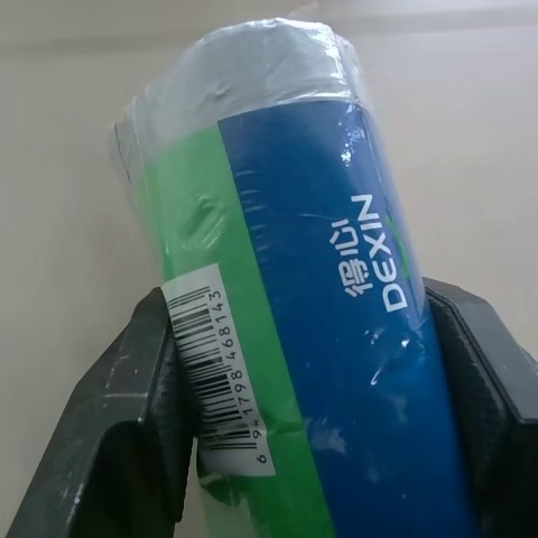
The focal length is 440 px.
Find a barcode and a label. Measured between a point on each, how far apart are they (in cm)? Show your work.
Barcode: at (216, 374), depth ≈ 6.9 cm
Label: at (358, 370), depth ≈ 6.4 cm
Gap across the image ≈ 2.1 cm
Depth gap = 6.9 − 6.4 = 0.5 cm
Total distance = √(gap across the image² + depth gap²) = √(2.1² + 0.5²) = 2.2 cm
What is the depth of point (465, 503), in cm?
6.3
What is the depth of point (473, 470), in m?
0.065
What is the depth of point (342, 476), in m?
0.064
